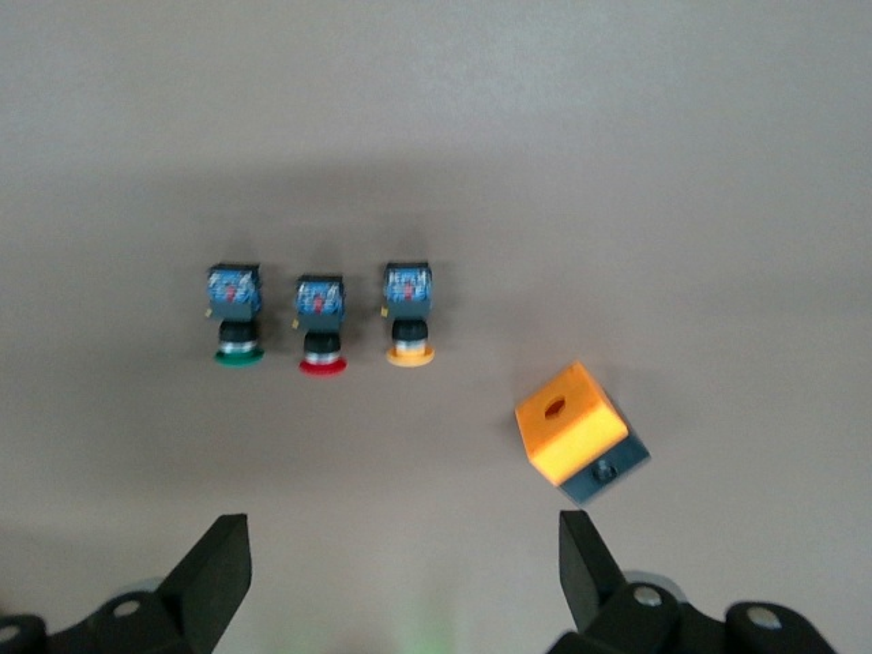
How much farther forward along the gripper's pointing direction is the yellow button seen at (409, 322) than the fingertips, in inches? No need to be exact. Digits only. 10
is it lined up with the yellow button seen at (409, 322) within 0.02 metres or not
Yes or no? no
